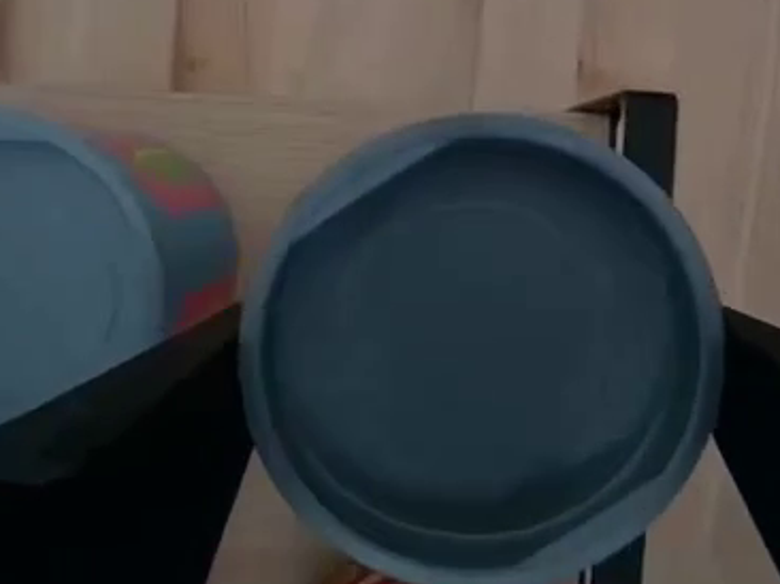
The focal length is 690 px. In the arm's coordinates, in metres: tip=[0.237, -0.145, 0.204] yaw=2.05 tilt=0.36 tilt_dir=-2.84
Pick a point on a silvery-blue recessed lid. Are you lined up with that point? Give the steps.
Silvery-blue recessed lid: at (482, 331)
Spot straight below the gripper: (492, 341)
Error right in the image ≈ -0.002 m
Error up in the image ≈ 0.002 m
Image right, in the arm's axes = (cos(yaw), sin(yaw)) = (cos(2.05), sin(2.05)) = (-0.461, 0.887)
Image up, in the arm's axes = (-sin(yaw), cos(yaw)) = (-0.887, -0.461)
Move = error right × image right + error up × image up = -0.002 × (-0.461, 0.887) + 0.002 × (-0.887, -0.461) = (-0.001, -0.003) m
Goal = tip + move = (0.237, -0.145) + (-0.001, -0.003) = (0.236, -0.148) m
Distance to move = √((-0.001)² + (-0.003)²) = 0.003 m
Lined up (within 0.02 m)? 0.003 < 0.02, so yes
